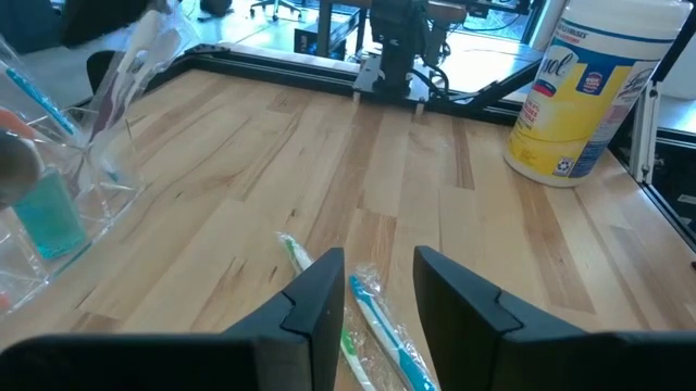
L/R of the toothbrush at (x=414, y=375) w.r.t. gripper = right
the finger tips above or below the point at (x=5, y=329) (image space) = above
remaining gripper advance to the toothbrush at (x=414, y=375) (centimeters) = 8.1
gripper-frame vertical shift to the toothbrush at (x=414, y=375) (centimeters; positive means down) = 13.3
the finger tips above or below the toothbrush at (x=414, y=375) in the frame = above
